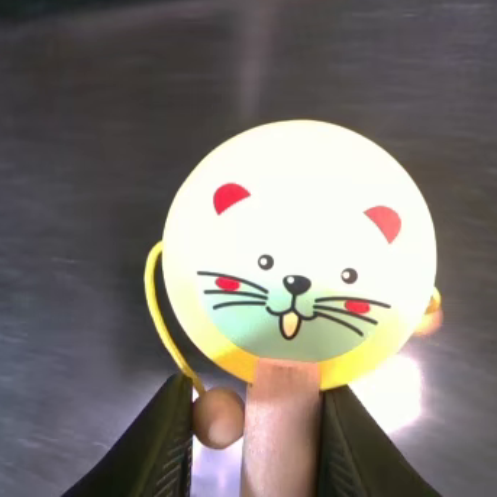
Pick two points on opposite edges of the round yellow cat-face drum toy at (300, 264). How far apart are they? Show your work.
True size ≈ 5.0 cm
Edge pixels: (246, 382), (360, 136)
Size in pixels = √((360 - 246)² + (382 - 136)²) = 271 px
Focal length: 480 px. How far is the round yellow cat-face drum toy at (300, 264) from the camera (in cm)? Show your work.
Distance from the camera = focal length · true size / size in pixels = 480 · 5.0 / 271 = 8.9 cm
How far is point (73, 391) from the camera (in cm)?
15.9
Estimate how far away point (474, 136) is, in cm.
16.8
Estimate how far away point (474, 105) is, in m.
0.168
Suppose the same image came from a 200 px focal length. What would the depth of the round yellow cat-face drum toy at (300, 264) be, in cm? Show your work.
Distance from the camera = focal length · true size / size in pixels = 200 · 5.0 / 271 = 3.7 cm
